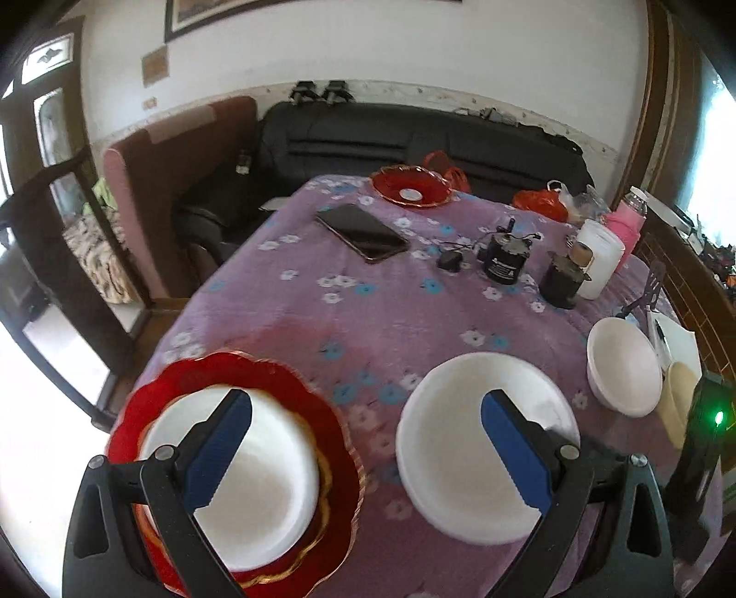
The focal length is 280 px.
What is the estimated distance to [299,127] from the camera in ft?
3.913

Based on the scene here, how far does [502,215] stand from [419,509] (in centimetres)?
52.8

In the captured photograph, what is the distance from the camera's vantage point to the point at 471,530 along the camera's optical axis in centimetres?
12.7

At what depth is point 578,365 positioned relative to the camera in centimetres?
27.1

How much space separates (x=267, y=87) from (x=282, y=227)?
4.953 feet

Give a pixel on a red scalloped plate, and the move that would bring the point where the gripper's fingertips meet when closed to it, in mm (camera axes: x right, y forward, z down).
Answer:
(322,414), offset (-31, 59, 40)

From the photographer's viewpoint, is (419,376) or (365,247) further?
(365,247)

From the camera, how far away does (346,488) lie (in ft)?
0.514

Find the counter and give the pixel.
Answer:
(322, 313)

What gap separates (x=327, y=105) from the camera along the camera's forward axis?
1.172 metres

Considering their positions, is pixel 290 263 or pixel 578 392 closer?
pixel 578 392

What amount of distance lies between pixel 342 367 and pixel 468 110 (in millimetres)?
1558

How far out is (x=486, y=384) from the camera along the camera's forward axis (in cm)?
21.9

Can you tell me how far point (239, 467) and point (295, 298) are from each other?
0.194 m

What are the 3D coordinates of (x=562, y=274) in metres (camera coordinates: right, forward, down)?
(0.266, 0.318, -0.048)

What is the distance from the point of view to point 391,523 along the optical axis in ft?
0.551

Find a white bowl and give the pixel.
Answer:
(249, 479)

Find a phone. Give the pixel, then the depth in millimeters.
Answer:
(364, 232), 418 millimeters

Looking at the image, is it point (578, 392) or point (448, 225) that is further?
point (448, 225)

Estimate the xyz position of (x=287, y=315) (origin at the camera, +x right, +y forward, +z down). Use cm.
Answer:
(-8.6, 29.6, 0.7)

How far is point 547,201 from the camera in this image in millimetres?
858
